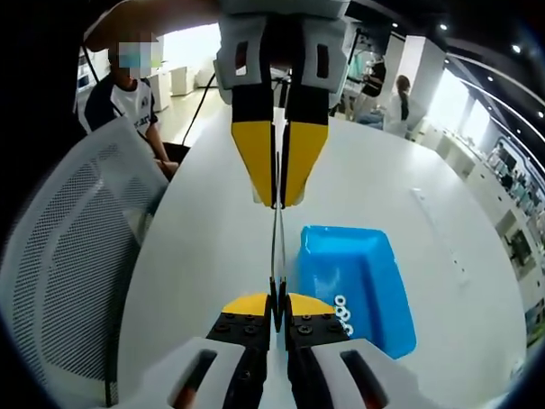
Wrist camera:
(1) Find the distance between the spot at pixel [146, 193] and the camera.
Solution: Around 10.8 in.
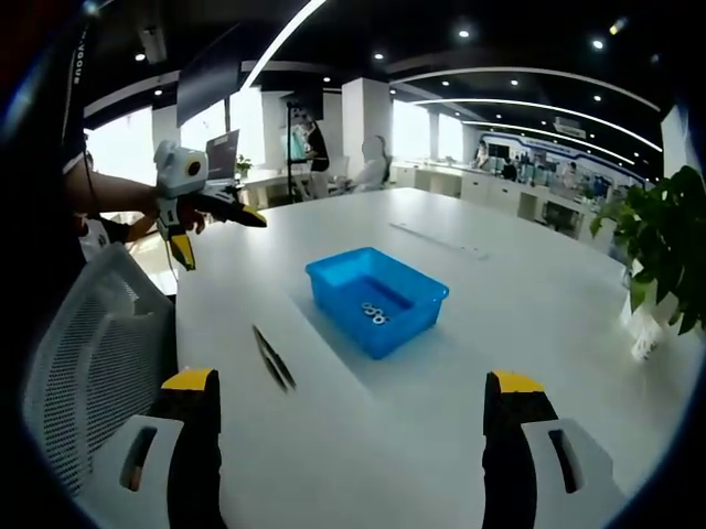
(2) Find the distance between the spot at pixel [525, 407] and the camera.
Solution: Around 2.4 in.
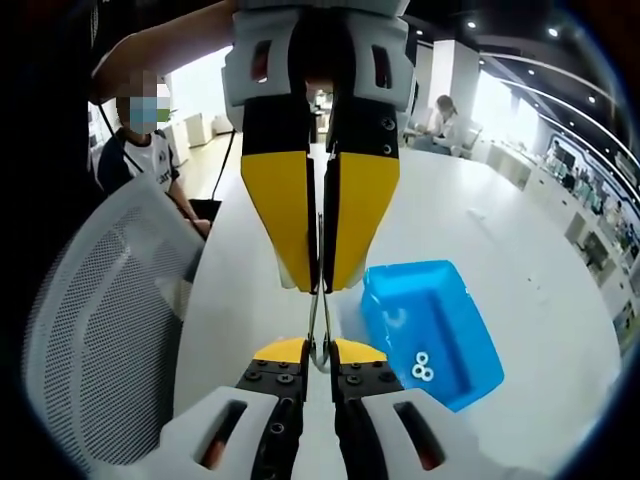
(3) Find the distance between the spot at pixel [204, 145] and the camera.
Solution: Around 125.2 in.
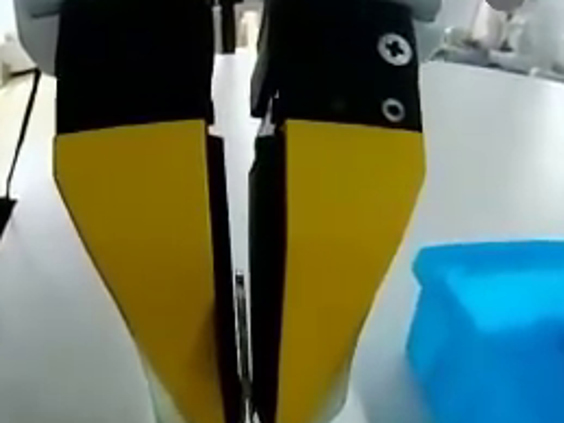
(4) Find the distance between the spot at pixel [462, 129] and the camera.
Solution: Around 19.0 in.
